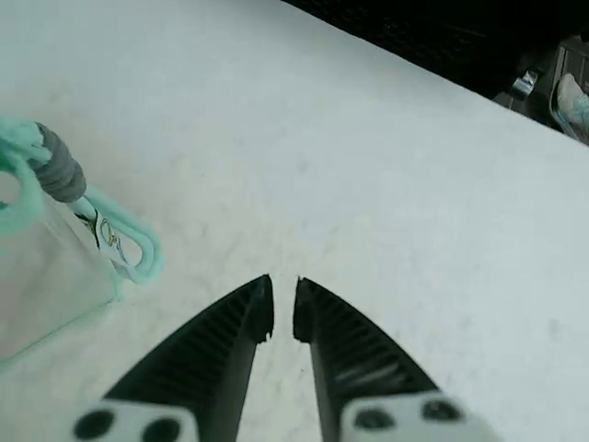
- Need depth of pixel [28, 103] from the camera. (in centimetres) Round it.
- 34 centimetres.
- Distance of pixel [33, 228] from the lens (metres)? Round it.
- 0.31 metres.
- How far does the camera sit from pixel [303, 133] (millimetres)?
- 376 millimetres.
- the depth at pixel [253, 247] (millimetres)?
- 331 millimetres.
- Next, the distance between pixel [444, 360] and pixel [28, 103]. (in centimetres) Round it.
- 39 centimetres.
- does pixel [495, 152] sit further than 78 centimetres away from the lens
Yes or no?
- No.
